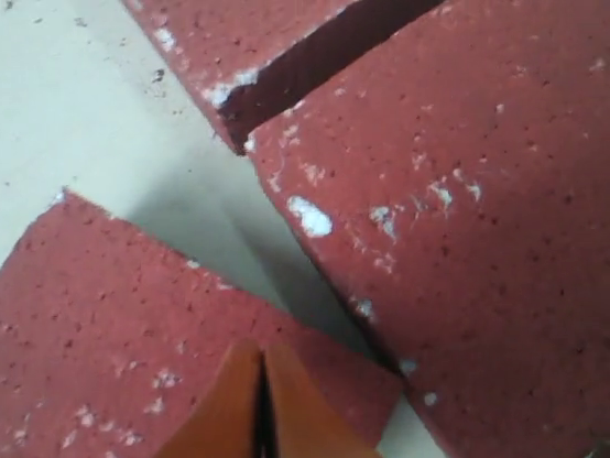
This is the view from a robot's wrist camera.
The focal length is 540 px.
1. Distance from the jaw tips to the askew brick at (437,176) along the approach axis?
4.8cm
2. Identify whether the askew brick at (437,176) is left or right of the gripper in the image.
right
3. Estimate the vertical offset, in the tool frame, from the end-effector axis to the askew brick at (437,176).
up by 3.5cm
